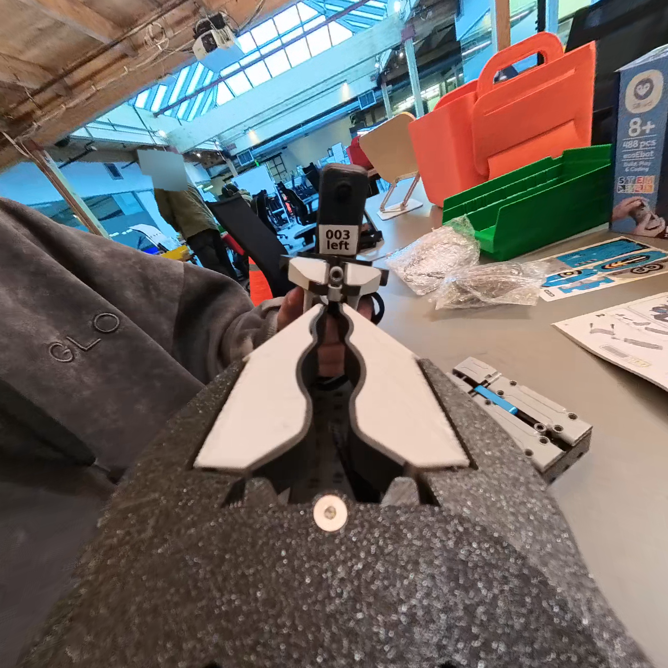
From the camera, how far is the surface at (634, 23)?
Roughly 86.4 centimeters.
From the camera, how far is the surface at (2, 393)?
Roughly 20.4 centimeters.
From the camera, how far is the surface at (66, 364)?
Roughly 25.7 centimeters.
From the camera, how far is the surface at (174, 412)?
Roughly 32.4 centimeters.
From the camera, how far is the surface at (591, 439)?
Roughly 23.1 centimeters.
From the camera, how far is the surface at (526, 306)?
Roughly 39.6 centimeters.
